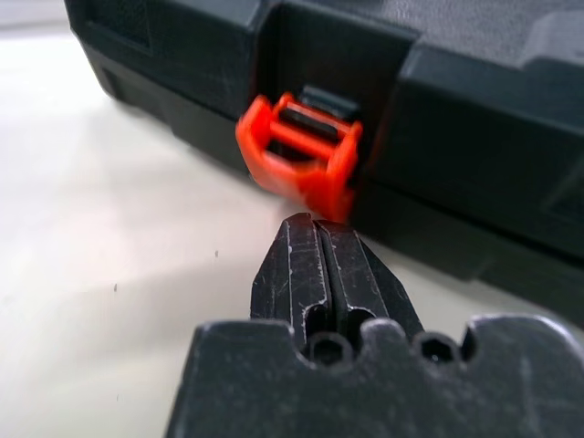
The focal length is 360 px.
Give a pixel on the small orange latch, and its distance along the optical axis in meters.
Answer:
(301, 150), 0.086 meters

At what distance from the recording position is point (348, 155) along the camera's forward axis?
0.265 ft

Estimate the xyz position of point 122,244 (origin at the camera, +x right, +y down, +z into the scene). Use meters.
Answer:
(-0.049, 0.008, 0.106)

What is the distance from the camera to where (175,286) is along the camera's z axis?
98 mm

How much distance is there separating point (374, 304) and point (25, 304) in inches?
3.51

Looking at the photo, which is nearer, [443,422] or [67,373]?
[443,422]

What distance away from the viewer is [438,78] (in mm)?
66

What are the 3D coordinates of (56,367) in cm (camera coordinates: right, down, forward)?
(-5.4, 3.5, 8.3)

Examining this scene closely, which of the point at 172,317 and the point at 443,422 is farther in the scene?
the point at 172,317

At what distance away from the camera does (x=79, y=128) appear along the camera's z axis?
5.43 inches

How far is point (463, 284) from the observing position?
0.335ft

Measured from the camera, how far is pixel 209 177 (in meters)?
0.123

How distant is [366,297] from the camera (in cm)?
6.2

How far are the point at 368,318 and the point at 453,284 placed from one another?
5.3 cm

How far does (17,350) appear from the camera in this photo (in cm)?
8.5

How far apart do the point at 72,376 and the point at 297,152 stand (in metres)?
0.074

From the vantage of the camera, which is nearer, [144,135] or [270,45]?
[270,45]
